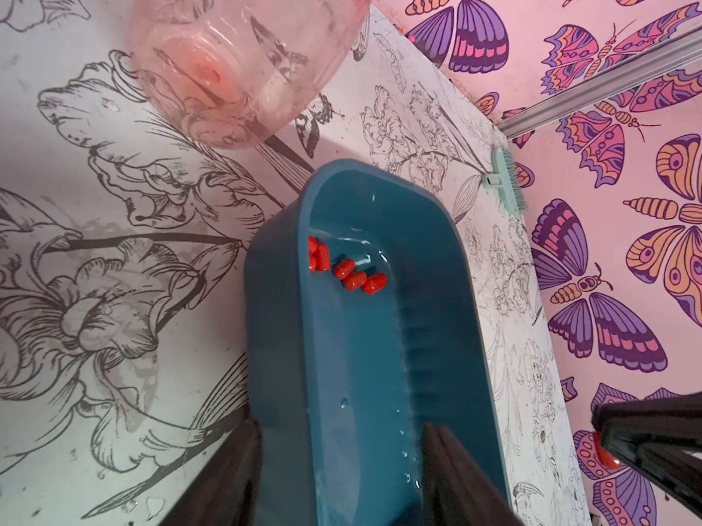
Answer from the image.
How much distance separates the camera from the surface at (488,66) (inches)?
21.5 inches

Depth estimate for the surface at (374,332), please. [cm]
24.6 centimetres

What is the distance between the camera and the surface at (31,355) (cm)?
11.5 centimetres

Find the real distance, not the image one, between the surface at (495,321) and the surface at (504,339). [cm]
3.4 centimetres

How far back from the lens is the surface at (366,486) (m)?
0.215 metres

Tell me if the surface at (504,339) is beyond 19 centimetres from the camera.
yes

